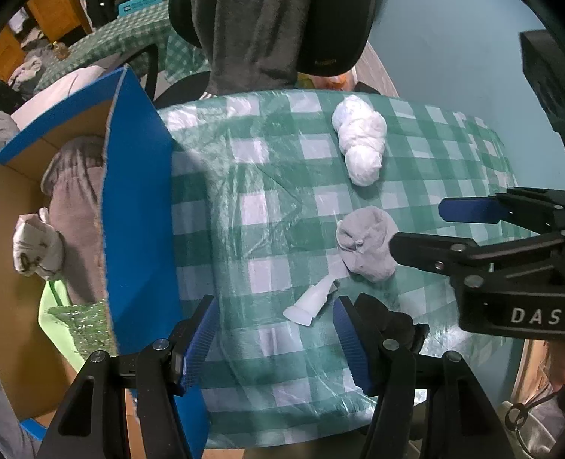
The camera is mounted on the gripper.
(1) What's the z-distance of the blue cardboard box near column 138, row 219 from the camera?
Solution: 12.6 centimetres
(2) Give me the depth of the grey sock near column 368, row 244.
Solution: 17.0 centimetres
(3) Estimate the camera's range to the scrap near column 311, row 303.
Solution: 18.2 centimetres
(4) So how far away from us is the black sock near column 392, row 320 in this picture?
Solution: 16.9 centimetres
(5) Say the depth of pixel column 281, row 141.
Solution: 22.2 centimetres
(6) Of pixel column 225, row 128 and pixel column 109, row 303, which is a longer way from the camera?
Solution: Pixel column 225, row 128
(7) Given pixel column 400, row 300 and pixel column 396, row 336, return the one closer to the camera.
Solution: Pixel column 396, row 336
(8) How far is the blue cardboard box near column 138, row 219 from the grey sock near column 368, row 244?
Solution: 16.6 centimetres
